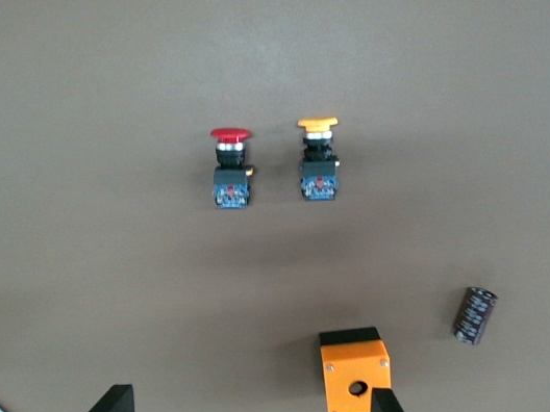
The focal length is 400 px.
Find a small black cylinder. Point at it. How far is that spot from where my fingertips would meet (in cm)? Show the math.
Where the fingertips would meet: at (256, 397), depth ≈ 16.4 cm
Small black cylinder: at (476, 314), depth ≈ 45.8 cm
Forward = object depth − fingertip depth = 45.8 − 16.4 = 29.4 cm
Right of the fingertips ≈ 23.2 cm
Down from the fingertips ≈ 1.3 cm
Distance = √(forward² + right² + down²) = √(29.4² + 23.2² + 1.3²) = 37.5 cm
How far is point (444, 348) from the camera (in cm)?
50.3
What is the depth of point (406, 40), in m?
0.39
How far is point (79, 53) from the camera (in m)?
0.39
